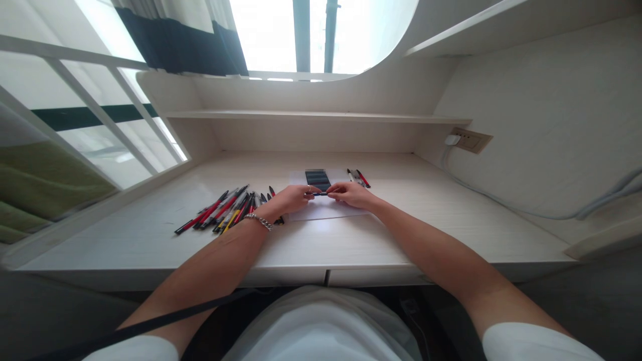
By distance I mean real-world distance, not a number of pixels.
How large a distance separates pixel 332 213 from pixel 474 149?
1.836 feet

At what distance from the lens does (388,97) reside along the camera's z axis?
63.0 centimetres

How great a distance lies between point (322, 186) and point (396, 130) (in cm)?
65.8

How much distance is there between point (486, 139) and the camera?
49.5 centimetres

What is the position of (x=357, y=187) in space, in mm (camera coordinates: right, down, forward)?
(84, 26, 370)

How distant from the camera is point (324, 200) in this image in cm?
44.6

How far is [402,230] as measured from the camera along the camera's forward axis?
289mm

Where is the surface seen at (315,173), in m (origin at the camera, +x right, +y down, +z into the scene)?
(-0.025, -0.030, 0.586)

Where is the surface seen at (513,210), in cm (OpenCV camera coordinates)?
(52.8, 11.6, 43.1)

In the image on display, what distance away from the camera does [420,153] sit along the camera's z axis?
820 mm

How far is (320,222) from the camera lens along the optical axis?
366mm

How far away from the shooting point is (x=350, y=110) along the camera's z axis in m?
0.68

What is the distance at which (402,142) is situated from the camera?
858 mm

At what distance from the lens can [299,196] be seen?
1.140ft
